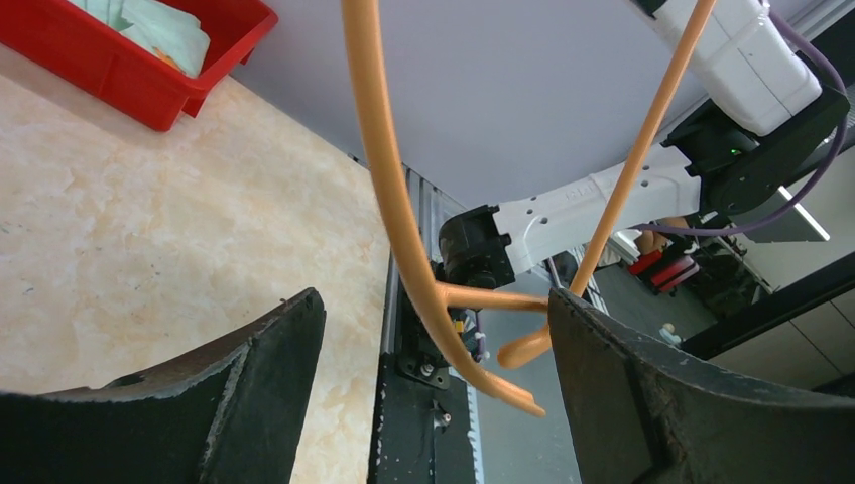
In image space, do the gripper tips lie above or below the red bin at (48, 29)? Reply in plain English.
The gripper tips appear below the red bin at (48, 29) in the image.
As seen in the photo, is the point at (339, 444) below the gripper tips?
Yes.
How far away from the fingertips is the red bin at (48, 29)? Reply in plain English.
The Euclidean distance from the gripper fingertips to the red bin is 43.5 cm.
